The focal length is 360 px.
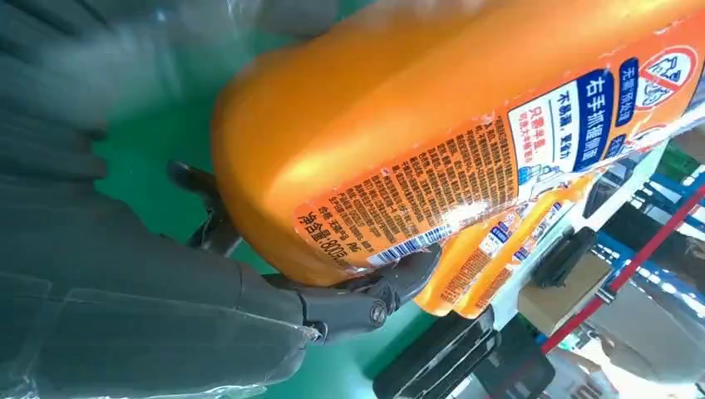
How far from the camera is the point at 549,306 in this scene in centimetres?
90.4

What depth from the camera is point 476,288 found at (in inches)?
15.94

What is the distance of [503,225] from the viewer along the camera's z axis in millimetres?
329

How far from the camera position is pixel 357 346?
0.470m

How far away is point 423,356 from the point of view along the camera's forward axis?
59.1 centimetres

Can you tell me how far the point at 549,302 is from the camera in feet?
2.965
